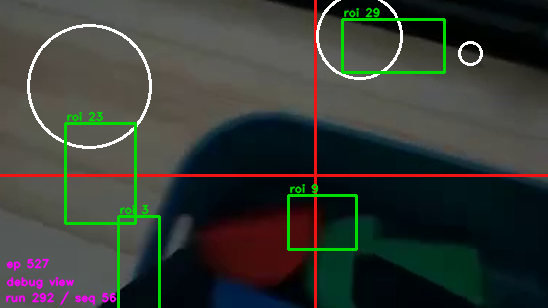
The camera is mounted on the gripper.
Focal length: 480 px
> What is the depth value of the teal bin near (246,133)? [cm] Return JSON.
{"estimate_cm": 14.7}
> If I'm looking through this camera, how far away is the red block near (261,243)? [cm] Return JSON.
{"estimate_cm": 16.0}
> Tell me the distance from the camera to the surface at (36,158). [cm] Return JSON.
{"estimate_cm": 20.4}
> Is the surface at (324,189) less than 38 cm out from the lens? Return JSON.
{"estimate": true}
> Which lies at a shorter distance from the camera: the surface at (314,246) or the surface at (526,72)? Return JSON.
{"estimate": "surface at (314,246)"}
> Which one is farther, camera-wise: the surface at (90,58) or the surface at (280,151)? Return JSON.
{"estimate": "surface at (90,58)"}
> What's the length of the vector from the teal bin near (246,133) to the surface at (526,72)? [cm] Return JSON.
{"estimate_cm": 13.8}
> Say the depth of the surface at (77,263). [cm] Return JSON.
{"estimate_cm": 18.9}
